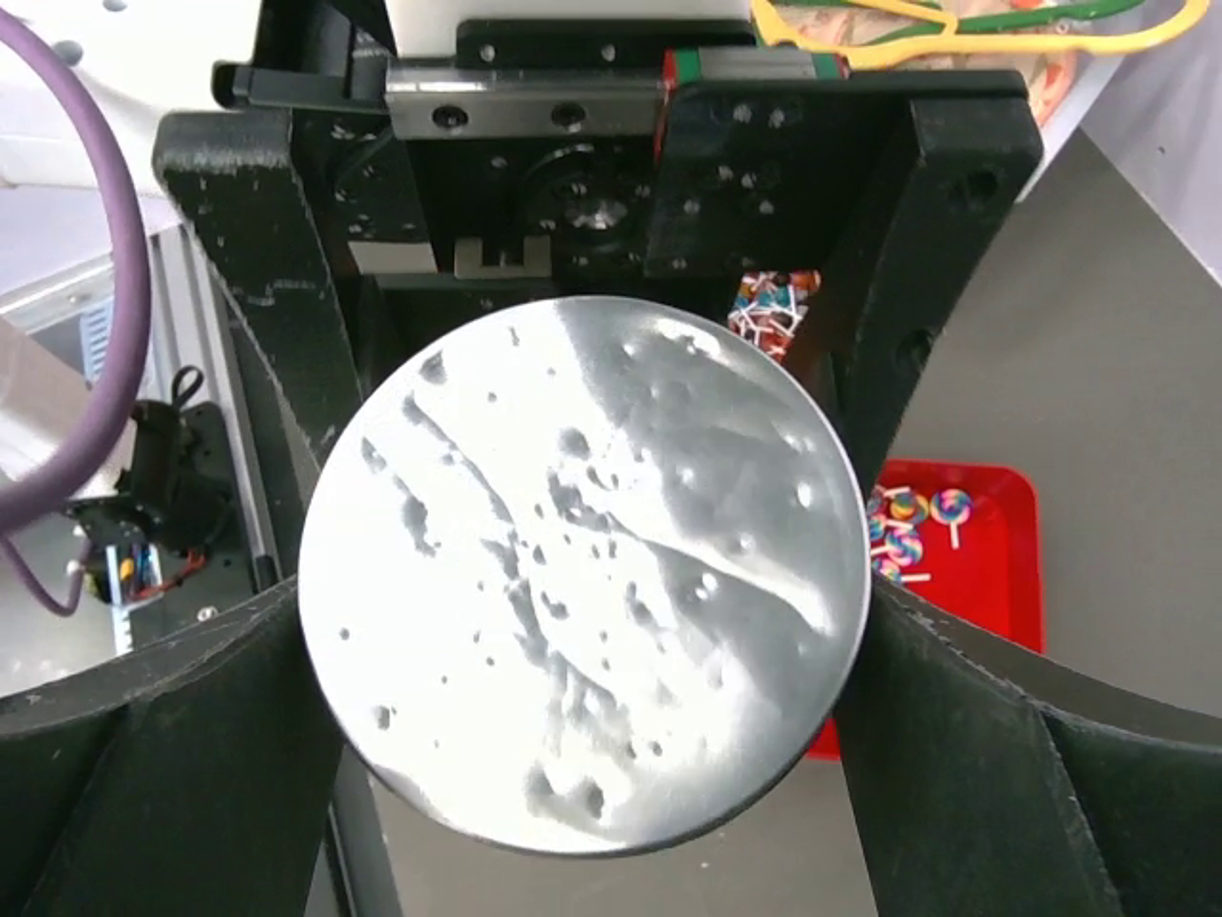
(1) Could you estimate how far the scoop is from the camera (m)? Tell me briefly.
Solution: 0.103 m.
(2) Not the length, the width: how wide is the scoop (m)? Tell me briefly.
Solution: Maybe 0.079 m.
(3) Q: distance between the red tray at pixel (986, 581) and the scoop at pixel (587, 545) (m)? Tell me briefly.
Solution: It comes to 0.466 m.
